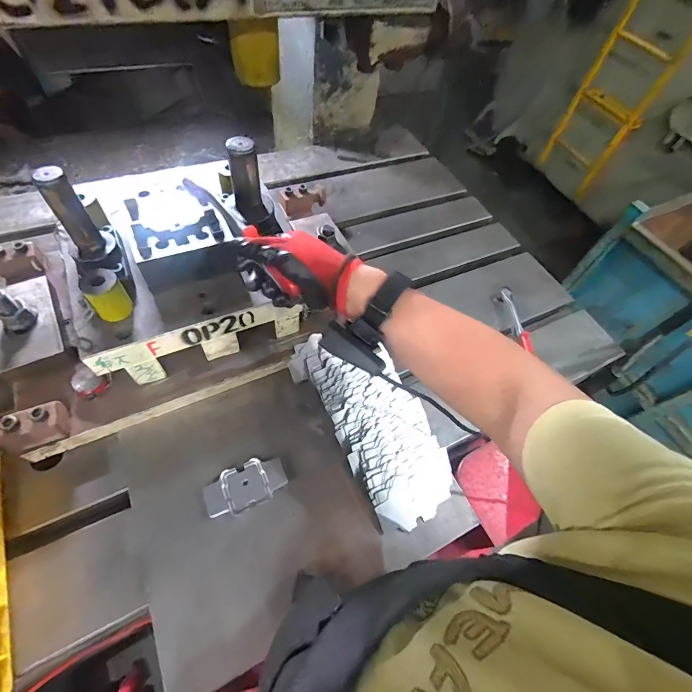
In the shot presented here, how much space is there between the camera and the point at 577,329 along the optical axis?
2.467 ft

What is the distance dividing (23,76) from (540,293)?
2079 millimetres

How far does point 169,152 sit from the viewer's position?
4.965 ft

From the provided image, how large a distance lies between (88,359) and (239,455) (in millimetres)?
233

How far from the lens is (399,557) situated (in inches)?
19.43

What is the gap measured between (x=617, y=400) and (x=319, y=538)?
0.915 metres

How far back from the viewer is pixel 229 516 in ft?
1.546

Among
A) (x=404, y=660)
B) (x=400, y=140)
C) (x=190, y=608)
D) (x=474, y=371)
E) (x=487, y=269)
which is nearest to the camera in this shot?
(x=404, y=660)

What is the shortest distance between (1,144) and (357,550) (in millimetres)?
2073

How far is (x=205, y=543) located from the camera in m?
0.456

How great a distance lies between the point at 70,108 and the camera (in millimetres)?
1554

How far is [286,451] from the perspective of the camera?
0.547 m

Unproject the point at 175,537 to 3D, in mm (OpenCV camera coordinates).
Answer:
(-216, 244, 456)

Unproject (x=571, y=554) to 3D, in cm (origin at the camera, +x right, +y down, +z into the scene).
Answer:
(14.6, 13.5, 23.2)

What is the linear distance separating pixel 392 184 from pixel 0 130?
5.471 feet

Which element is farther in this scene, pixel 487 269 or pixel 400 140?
pixel 400 140

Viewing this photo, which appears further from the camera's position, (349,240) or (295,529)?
(349,240)

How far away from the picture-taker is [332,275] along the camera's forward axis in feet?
1.236

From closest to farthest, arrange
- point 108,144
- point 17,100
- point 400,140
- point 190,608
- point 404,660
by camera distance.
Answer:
point 404,660 → point 190,608 → point 400,140 → point 17,100 → point 108,144

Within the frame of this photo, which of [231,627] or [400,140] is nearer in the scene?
[231,627]

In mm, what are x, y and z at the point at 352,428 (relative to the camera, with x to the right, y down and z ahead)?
(10, 123, 540)

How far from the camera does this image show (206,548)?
454 millimetres

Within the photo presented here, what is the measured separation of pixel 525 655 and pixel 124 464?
50.5 centimetres
